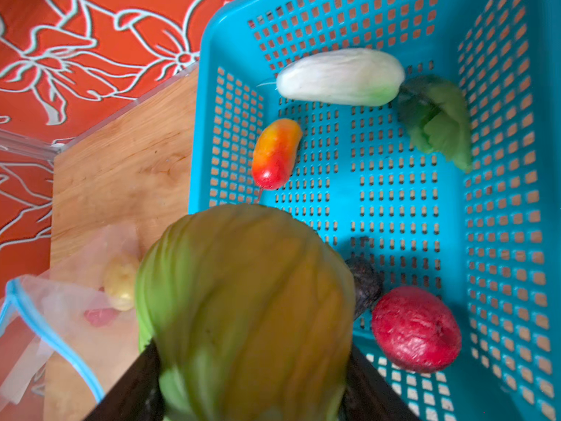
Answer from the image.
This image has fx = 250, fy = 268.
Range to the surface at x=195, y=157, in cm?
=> about 24 cm
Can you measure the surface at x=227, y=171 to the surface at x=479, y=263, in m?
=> about 0.23 m
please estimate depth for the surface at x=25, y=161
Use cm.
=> about 57 cm
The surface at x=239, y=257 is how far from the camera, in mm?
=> about 75 mm
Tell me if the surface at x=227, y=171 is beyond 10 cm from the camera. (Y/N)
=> Y
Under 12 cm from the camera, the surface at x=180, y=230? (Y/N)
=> Y
